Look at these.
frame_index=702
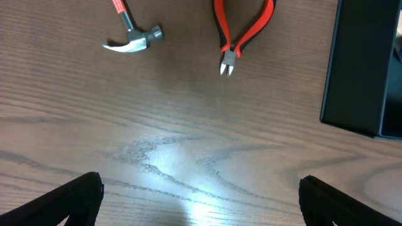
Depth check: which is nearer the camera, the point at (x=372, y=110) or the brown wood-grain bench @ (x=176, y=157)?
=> The nearer one is the point at (x=372, y=110).
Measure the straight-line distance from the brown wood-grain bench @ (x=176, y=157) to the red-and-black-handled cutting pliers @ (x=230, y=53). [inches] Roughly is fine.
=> Approximately 6 inches.
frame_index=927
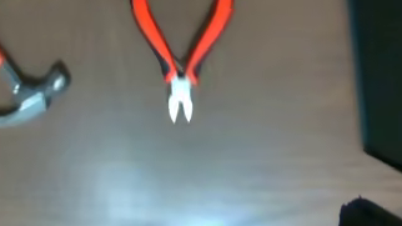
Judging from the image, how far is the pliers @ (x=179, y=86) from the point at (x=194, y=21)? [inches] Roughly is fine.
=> Close to 2 inches.
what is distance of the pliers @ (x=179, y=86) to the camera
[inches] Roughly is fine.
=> Maybe 11 inches.
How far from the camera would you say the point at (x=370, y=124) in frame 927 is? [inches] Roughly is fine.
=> It's roughly 12 inches from the lens.
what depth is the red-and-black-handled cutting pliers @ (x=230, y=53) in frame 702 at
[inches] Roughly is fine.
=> Its depth is about 9 inches.
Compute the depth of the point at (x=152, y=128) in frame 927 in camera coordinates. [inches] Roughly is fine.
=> About 12 inches from the camera.
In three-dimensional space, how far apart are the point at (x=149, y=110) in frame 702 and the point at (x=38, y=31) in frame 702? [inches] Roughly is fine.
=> Around 6 inches.
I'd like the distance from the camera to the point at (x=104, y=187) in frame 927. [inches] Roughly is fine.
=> I'd estimate 12 inches.
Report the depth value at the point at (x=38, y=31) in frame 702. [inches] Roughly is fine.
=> It's 9 inches away.
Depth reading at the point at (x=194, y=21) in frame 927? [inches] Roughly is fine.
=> Approximately 11 inches.
